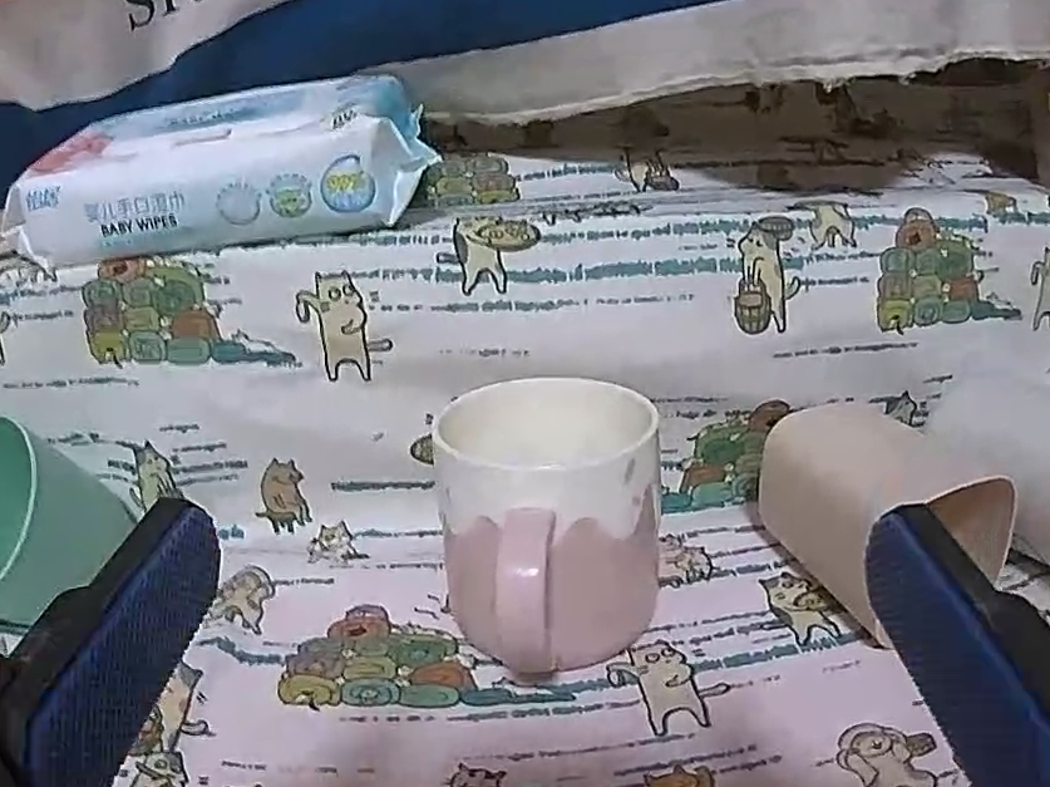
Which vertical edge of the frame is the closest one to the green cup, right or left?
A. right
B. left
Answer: B
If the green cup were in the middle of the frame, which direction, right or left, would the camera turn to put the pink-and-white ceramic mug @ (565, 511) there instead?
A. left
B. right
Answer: B
